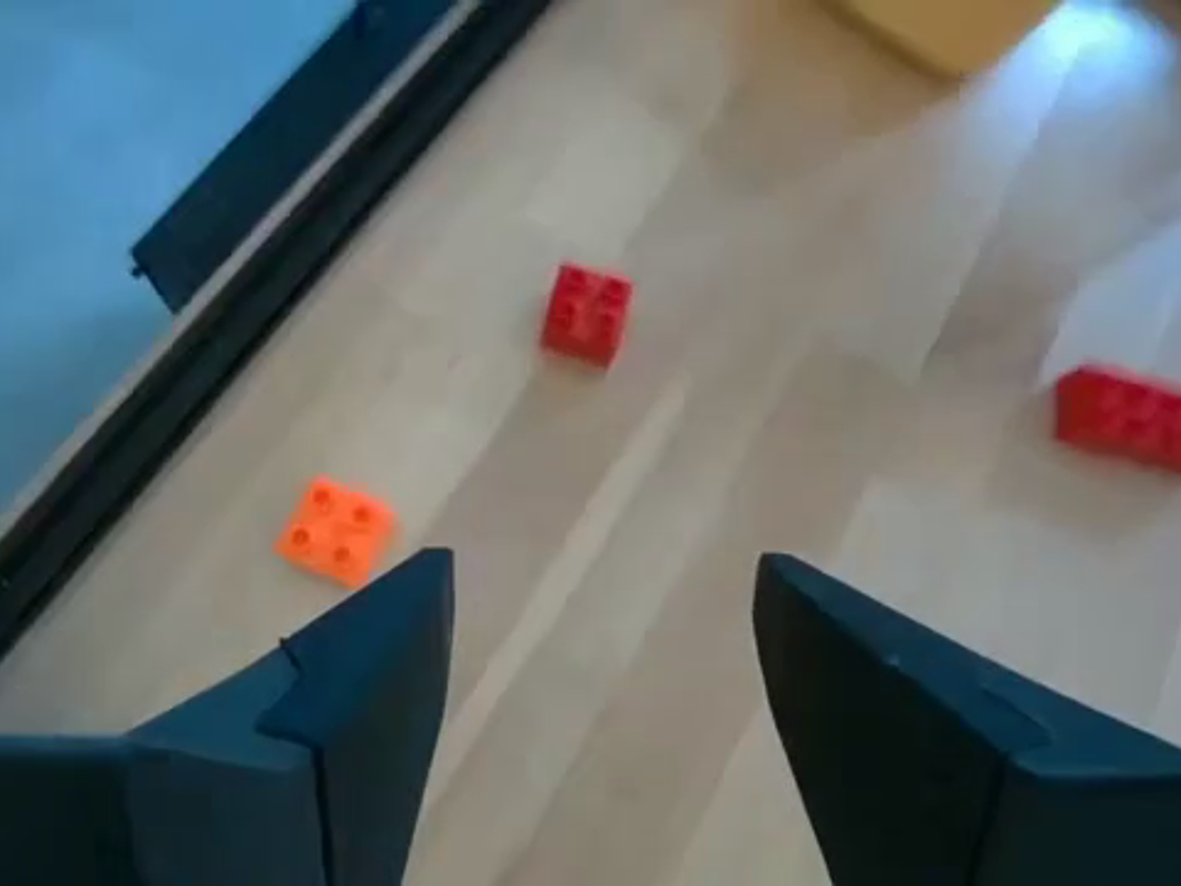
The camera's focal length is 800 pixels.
I'm curious how wide the orange block at (338, 527) is.
Answer:
around 1.5 inches
How wide is the red block at (586, 313) from the gripper's point of view?
Answer:
around 1.3 inches
What is the true 3D distance from the red block at (586, 313) to the orange block at (338, 527)?
Answer:
around 5.2 inches
